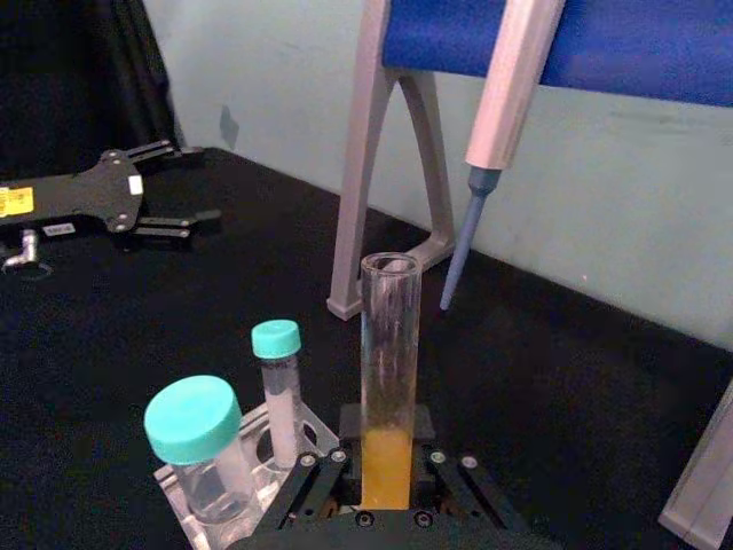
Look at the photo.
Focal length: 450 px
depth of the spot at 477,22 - 0.26 metres
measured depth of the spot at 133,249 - 0.33 metres
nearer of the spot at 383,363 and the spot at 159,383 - the spot at 383,363
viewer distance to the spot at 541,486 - 0.26 metres
